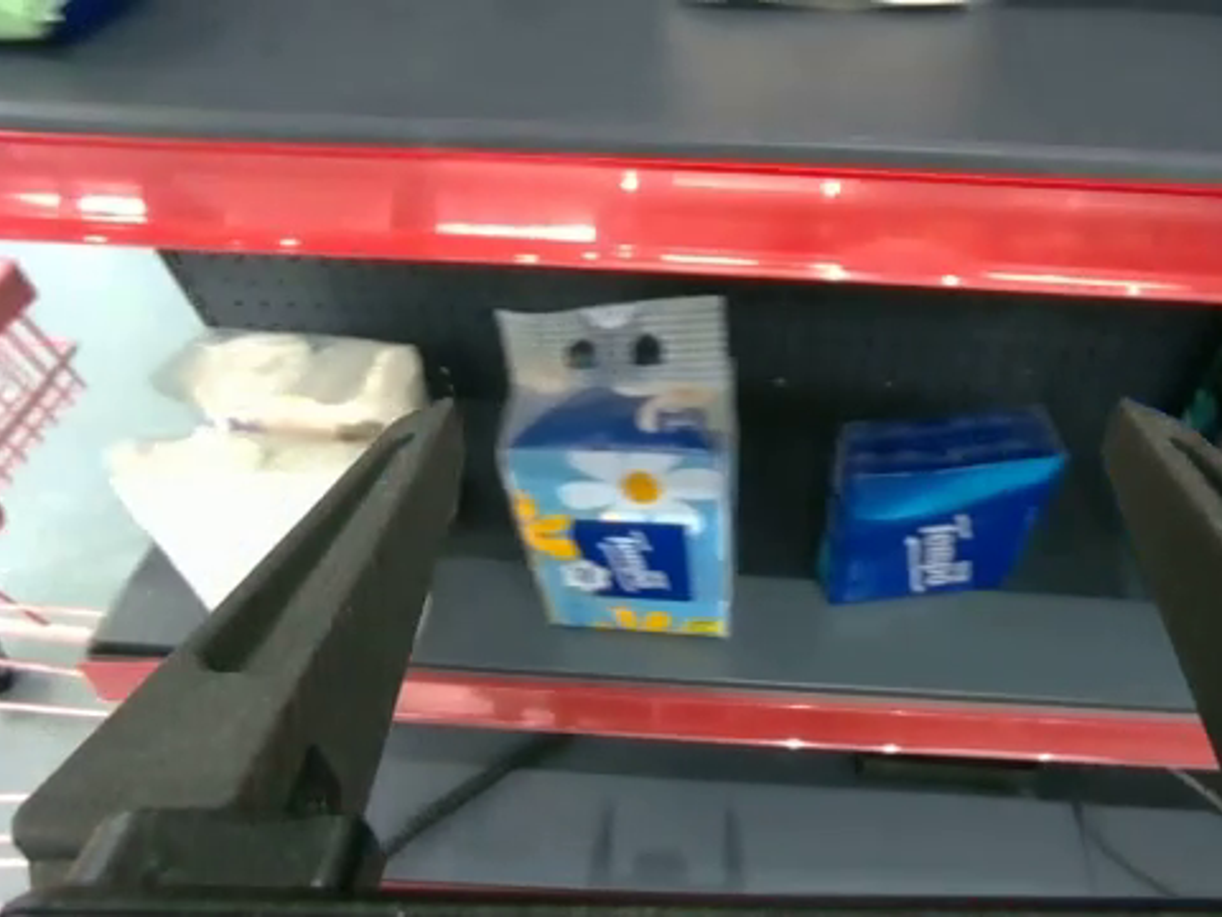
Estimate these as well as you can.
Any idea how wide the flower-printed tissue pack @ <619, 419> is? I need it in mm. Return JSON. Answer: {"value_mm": 140}
